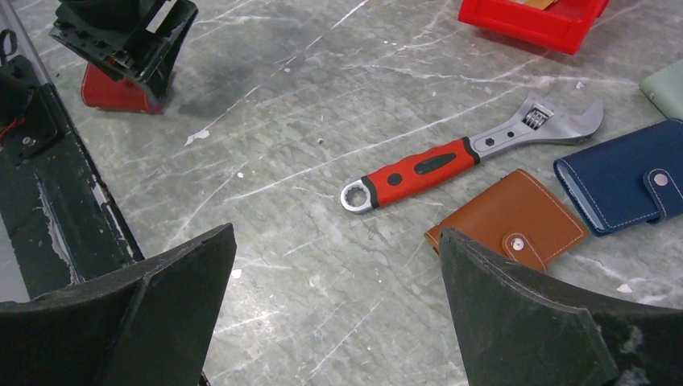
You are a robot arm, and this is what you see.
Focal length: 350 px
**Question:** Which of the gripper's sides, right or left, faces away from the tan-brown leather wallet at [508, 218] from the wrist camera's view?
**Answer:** left

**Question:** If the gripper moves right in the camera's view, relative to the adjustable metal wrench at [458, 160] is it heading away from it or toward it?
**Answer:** toward it

